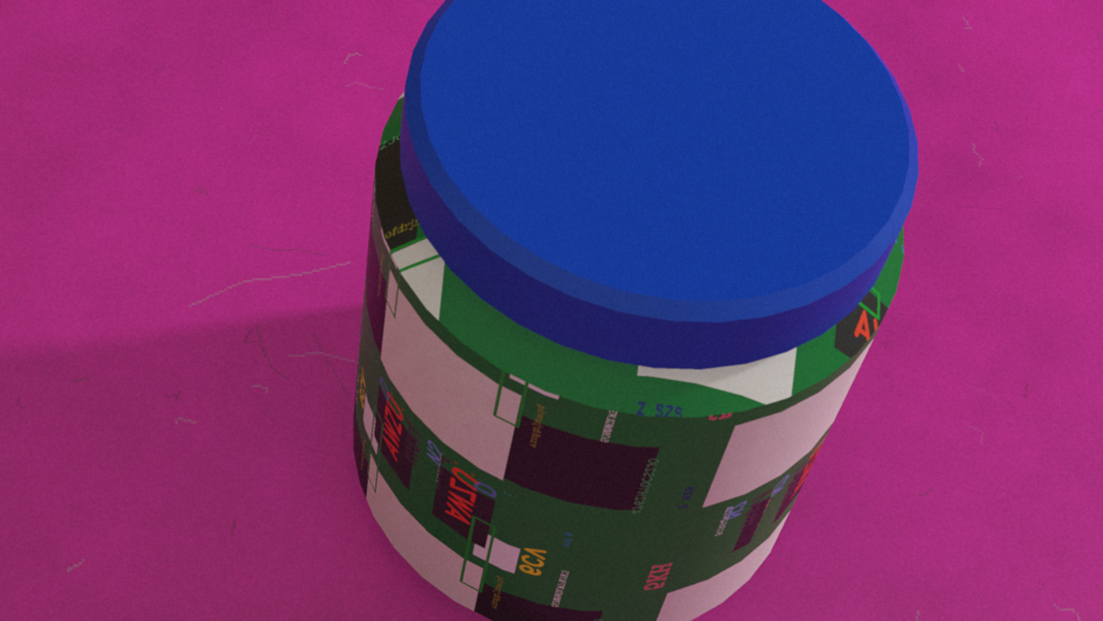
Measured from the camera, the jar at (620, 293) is 23.0 cm away.
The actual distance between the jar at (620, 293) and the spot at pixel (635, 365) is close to 1.6 cm.
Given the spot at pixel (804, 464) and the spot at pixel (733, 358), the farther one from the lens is the spot at pixel (804, 464).
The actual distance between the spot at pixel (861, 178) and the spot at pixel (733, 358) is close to 3.3 cm.
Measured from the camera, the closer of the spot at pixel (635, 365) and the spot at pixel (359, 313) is the spot at pixel (635, 365).
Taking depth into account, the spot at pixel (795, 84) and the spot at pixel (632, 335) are 5.1 cm apart.
